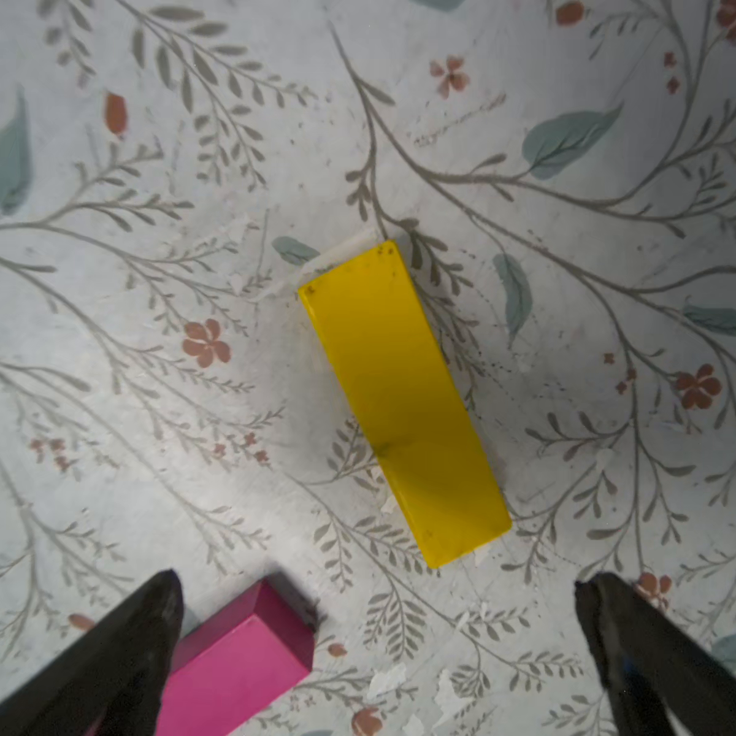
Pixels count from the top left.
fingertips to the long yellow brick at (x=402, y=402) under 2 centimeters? No.
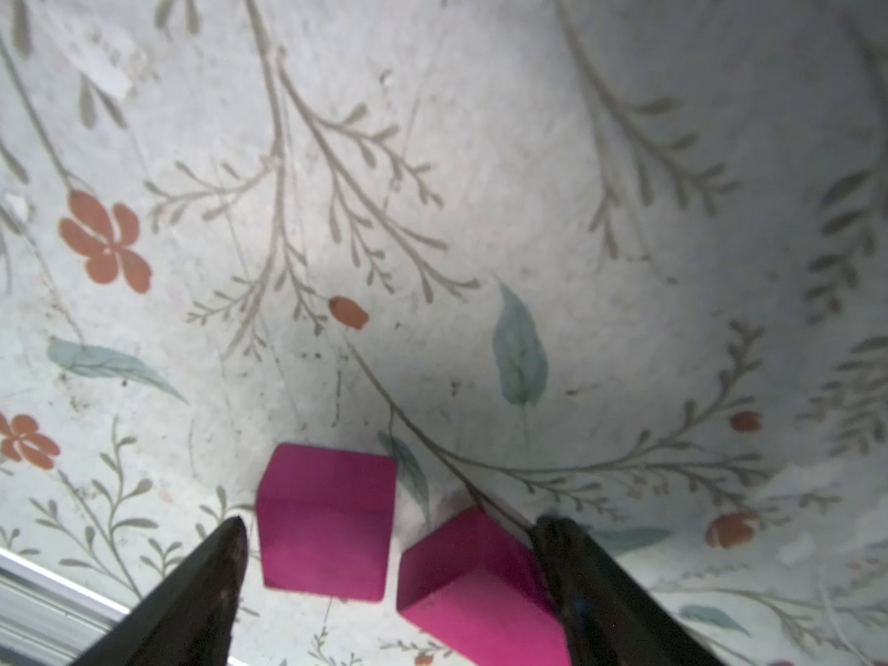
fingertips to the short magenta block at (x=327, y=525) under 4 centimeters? Yes.
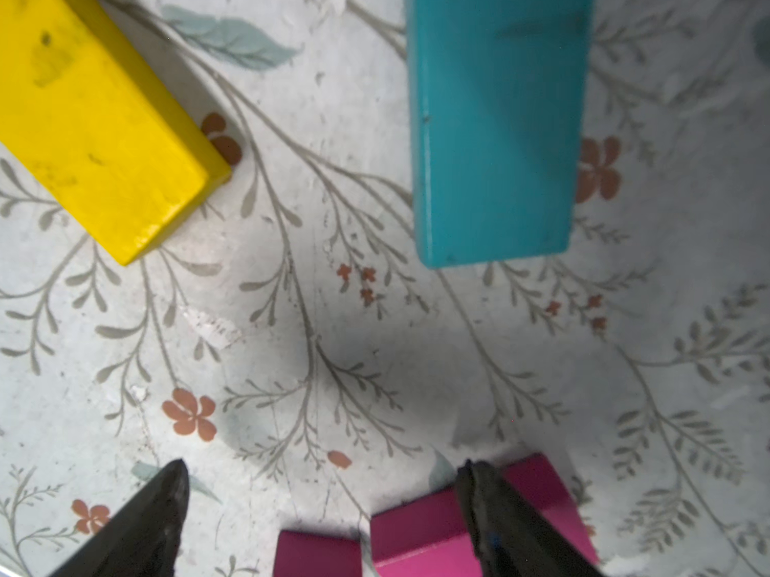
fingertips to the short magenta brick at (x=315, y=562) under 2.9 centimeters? No.
